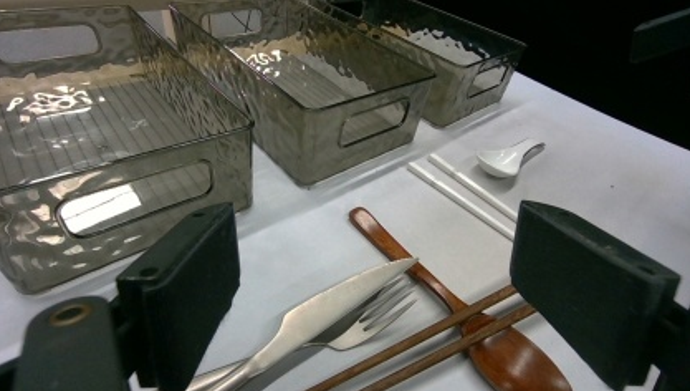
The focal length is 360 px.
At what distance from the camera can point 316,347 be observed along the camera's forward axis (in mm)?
211

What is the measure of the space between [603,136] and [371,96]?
362 millimetres

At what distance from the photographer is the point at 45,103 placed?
345 millimetres

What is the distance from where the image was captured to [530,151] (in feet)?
1.285

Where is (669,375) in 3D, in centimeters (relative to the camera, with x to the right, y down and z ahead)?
(5.5, 3.1, 6.0)

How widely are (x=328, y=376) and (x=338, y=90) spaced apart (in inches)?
13.42

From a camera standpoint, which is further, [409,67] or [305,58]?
[305,58]

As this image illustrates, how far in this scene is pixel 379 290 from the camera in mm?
236

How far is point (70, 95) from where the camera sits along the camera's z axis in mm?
360

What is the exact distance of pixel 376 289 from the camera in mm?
226

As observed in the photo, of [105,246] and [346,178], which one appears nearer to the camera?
[105,246]

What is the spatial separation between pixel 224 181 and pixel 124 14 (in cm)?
25.4

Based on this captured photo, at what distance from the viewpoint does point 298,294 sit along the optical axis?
0.236 m

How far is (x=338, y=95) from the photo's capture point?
1.441ft

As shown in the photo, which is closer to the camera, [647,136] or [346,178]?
[346,178]

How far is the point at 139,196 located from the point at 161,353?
247 mm

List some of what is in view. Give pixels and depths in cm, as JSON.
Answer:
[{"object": "steel knife", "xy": [328, 315], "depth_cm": 21.2}]

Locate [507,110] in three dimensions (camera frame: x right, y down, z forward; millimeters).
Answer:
(218, -115, 480)
